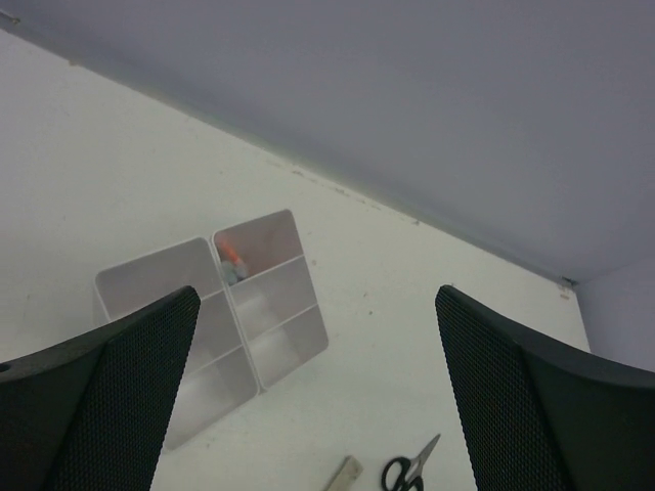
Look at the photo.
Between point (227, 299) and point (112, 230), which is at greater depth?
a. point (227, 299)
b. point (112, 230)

b.

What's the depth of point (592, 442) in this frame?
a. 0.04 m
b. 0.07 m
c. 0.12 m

b.

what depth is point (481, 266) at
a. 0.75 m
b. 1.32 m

a.

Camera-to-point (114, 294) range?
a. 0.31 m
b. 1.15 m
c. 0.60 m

a.

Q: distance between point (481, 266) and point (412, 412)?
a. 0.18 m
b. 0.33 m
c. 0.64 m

b.

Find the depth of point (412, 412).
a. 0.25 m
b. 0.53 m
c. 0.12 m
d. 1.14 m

b.

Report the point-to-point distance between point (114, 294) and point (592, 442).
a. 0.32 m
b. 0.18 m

a.

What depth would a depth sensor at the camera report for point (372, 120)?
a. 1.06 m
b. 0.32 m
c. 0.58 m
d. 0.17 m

c.

